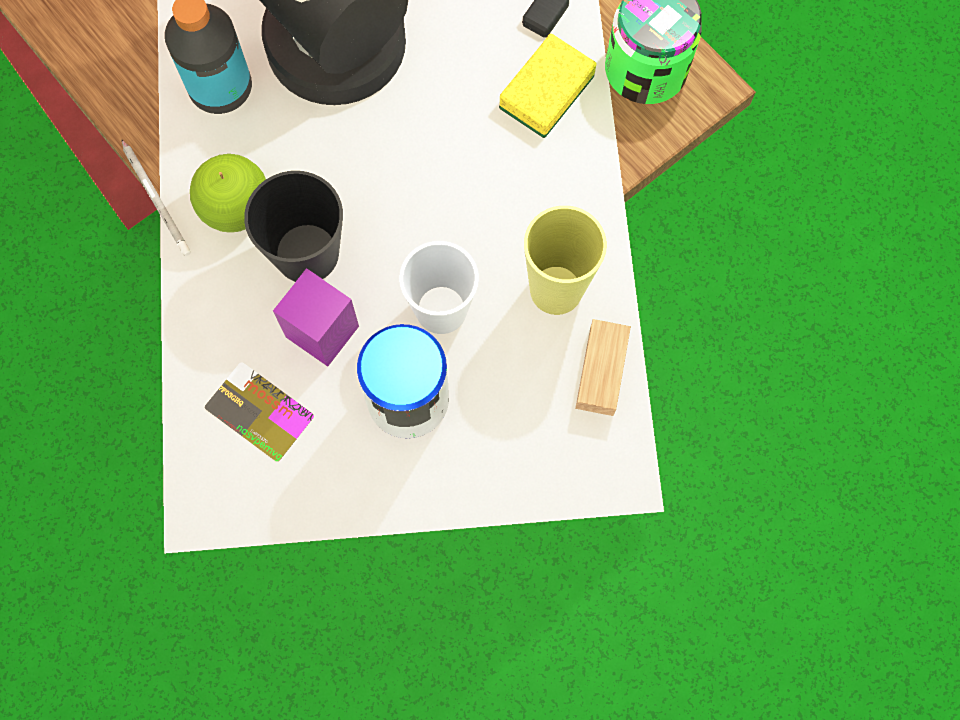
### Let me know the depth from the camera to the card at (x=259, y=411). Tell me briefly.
The camera is separated from the card at (x=259, y=411) by 1.103m.

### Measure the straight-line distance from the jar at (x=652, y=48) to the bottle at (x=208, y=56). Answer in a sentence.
In the real scene, the jar at (x=652, y=48) and the bottle at (x=208, y=56) are separated by 0.398m, point to point.

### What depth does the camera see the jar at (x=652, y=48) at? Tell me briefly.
The jar at (x=652, y=48) appears at a camera distance of 1.100m.

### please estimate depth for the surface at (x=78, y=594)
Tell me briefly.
From the lens, the surface at (x=78, y=594) is about 1.983m away.

